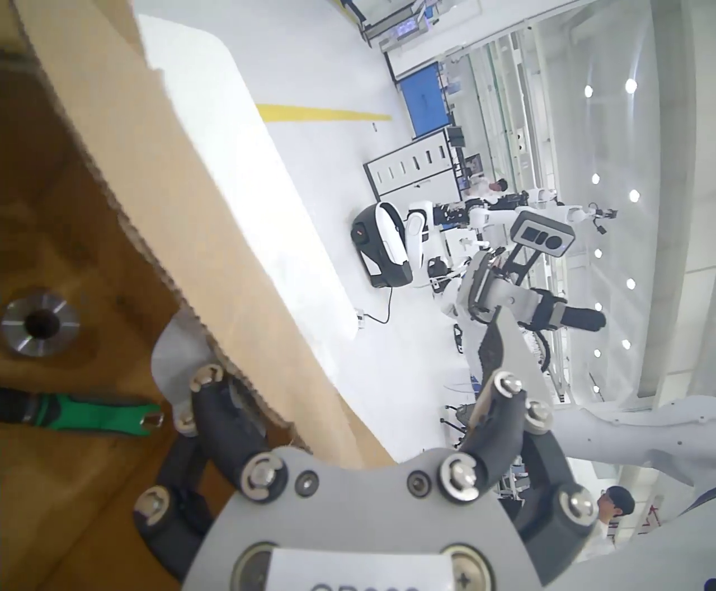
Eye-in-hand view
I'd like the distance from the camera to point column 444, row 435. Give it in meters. 3.48 m
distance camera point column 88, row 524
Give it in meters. 0.17 m
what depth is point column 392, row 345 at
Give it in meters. 2.63 m
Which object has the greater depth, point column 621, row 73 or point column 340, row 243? point column 621, row 73
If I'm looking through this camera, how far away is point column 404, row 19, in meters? 4.29 m
